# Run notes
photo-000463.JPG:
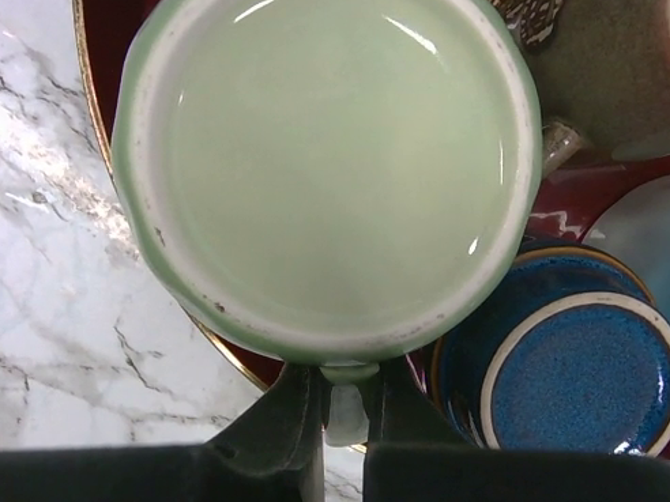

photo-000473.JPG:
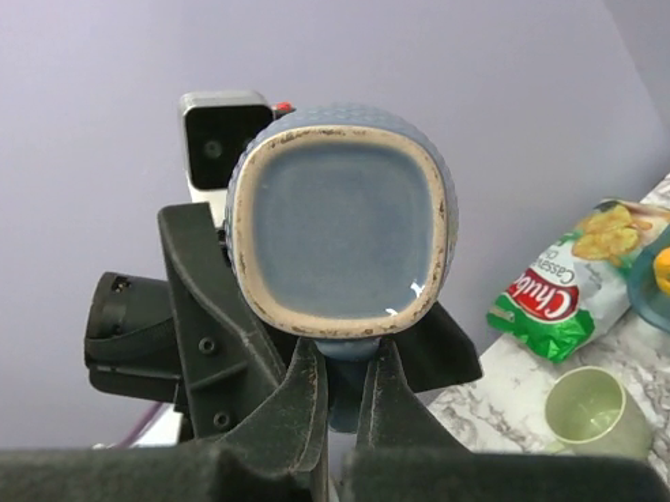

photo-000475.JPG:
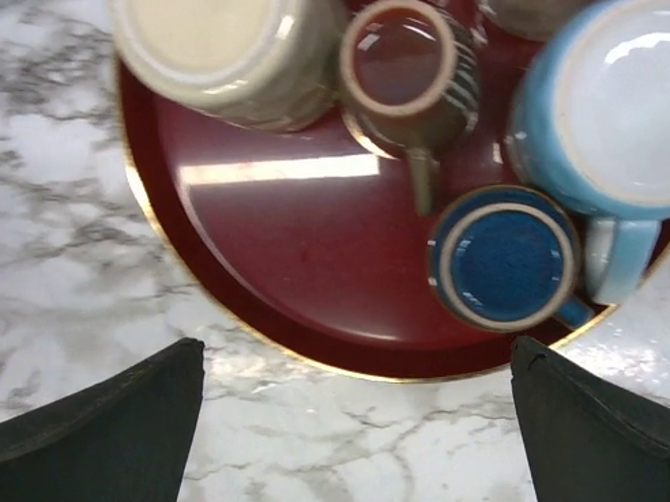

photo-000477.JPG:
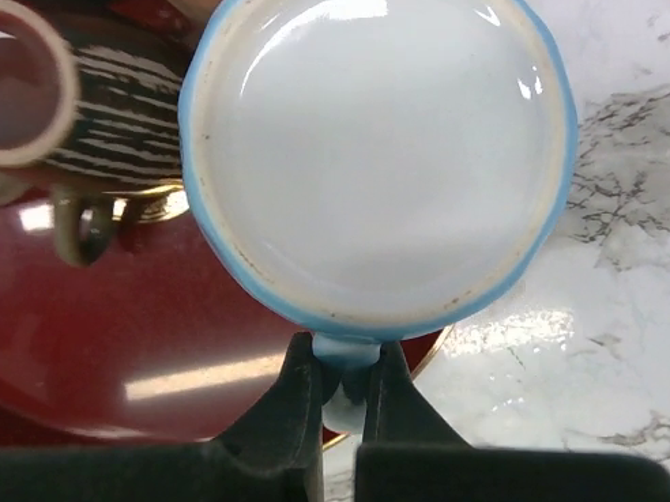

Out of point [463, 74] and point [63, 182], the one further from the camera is point [63, 182].
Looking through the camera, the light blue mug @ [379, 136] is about 10.5 centimeters away.
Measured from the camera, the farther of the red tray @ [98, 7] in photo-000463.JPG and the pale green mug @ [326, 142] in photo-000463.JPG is the red tray.
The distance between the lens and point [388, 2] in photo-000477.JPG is 10.3 centimeters.
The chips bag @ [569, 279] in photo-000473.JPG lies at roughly 63.5 centimeters from the camera.
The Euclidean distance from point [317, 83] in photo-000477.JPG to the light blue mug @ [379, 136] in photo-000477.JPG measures 1.5 centimeters.
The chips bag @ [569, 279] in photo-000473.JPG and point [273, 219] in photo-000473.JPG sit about 61.0 centimeters from each other.
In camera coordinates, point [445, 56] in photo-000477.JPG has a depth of 10.3 centimeters.
